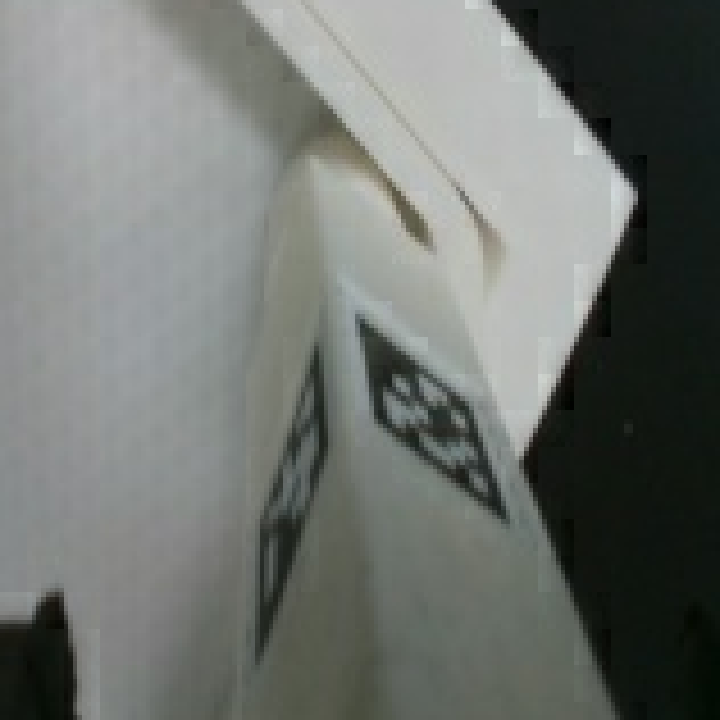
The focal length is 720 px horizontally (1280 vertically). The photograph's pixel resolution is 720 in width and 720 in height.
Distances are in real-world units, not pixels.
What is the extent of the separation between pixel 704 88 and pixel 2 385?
0.180m

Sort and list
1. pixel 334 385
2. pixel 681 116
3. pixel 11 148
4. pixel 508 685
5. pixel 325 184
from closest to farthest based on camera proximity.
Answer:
pixel 508 685 → pixel 334 385 → pixel 325 184 → pixel 11 148 → pixel 681 116

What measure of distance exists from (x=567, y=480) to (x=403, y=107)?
0.289ft

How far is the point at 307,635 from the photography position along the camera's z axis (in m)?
0.077

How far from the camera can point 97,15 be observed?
16.1 centimetres

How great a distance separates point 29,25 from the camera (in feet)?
0.522

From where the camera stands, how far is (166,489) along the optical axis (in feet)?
0.615

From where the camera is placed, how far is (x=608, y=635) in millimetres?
215

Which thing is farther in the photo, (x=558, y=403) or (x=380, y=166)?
(x=558, y=403)

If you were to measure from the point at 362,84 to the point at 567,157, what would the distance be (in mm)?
44

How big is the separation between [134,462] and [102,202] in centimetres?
3.9

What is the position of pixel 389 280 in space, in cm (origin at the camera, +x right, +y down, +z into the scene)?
(0.5, -0.8, 12.5)

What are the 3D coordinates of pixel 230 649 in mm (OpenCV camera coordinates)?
(-36, 45, 199)

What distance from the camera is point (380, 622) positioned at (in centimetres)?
6.2

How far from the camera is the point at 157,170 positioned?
17.0 cm

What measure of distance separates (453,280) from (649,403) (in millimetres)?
76

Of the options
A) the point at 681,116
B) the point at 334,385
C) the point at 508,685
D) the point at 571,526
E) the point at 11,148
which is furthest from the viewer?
the point at 571,526

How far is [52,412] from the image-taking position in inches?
7.06

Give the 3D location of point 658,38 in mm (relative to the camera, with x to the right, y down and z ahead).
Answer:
(73, -45, 180)

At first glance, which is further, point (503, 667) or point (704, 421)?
point (704, 421)

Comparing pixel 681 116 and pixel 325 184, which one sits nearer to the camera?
pixel 325 184

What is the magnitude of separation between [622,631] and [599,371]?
0.156ft

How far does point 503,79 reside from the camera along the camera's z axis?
0.147 meters
